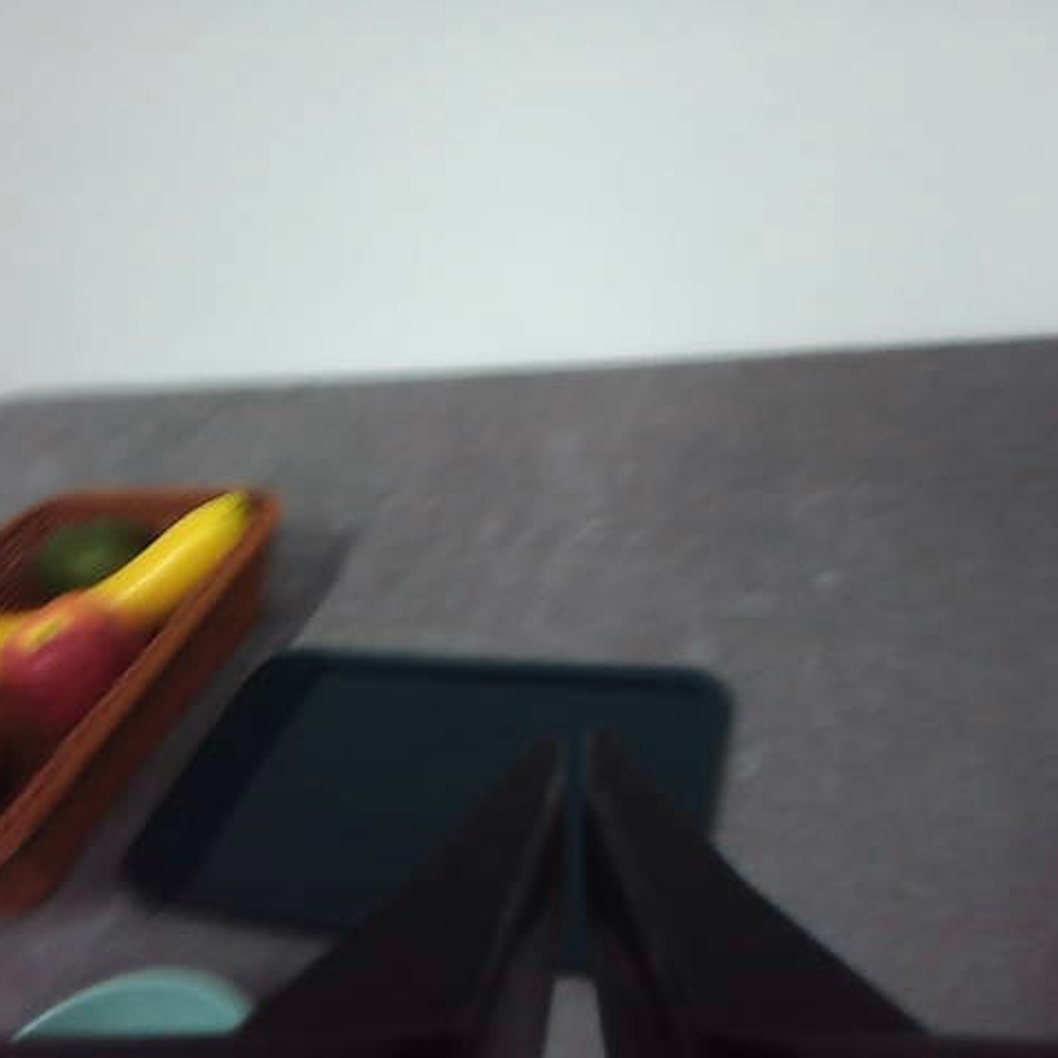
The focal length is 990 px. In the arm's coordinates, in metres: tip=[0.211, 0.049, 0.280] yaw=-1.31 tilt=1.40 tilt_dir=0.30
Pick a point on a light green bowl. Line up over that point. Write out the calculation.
Light green bowl: pixel (162, 1001)
Where the gripper would land: below the picture
Gap right in the picture: about -0.197 m
Gap up in the picture: about 0.128 m
Picture right, in the arm's axes = (cos(yaw), sin(yaw)) = (cos(-1.31), sin(-1.31)) = (0.258, -0.966)
Picture up, in the arm's axes = (-sin(yaw), cos(yaw)) = (0.966, 0.258)
Move = gap right * picture right + gap up * picture up = -0.197 * (0.258, -0.966) + 0.128 * (0.966, 0.258) = (0.073, 0.223) m
Goal = tip + move = (0.211, 0.049) + (0.073, 0.223) = (0.284, 0.272) m
Length of the move = sqrt(0.073^2 + 0.223^2) = 0.235 m
Lined up before moving (within 0.02 m)? 0.235 >= 0.02, so no
